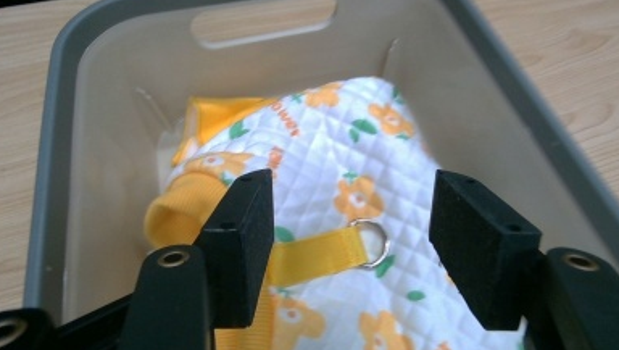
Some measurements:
Which is closer: the bin at (74, 81), the spot at pixel (398, 79)? Answer in a sentence. Of the spot at pixel (398, 79) and the bin at (74, 81), the one nearer the lens is the bin at (74, 81).
Which is closer: the garment at (357, 154), the orange webbing strap at (316, 255)? Answer in a sentence. Of the orange webbing strap at (316, 255) and the garment at (357, 154), the one nearer the lens is the orange webbing strap.
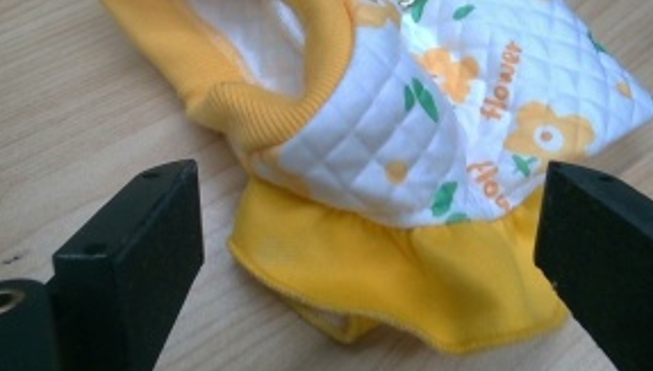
Which is closer: the spot at pixel (349, 231), the garment at (444, 62)? Answer in a sentence. Of the garment at (444, 62) and the spot at pixel (349, 231), the one nearer the lens is the spot at pixel (349, 231).
Which is closer: the spot at pixel (447, 226), the spot at pixel (519, 37)? Answer in a sentence. Of the spot at pixel (519, 37) and the spot at pixel (447, 226), the one nearer the lens is the spot at pixel (447, 226).
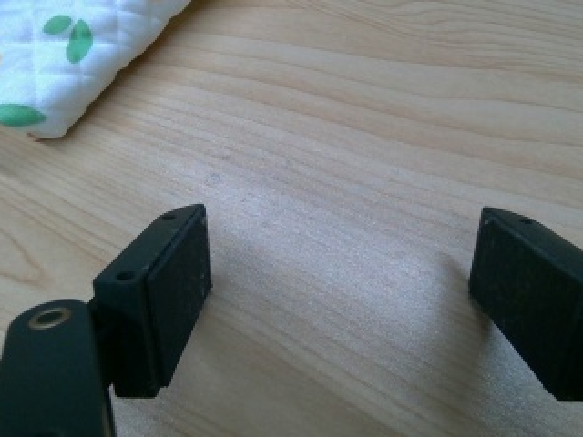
Which is closer: the cloth at (50, 62), the spot at pixel (104, 91)? Answer in a sentence. Of the spot at pixel (104, 91) and the cloth at (50, 62), the one nearer the lens is the cloth at (50, 62).
Which is closer: the spot at pixel (188, 73), the spot at pixel (299, 315)? Answer in a sentence. Of the spot at pixel (299, 315) and the spot at pixel (188, 73), the one nearer the lens is the spot at pixel (299, 315).
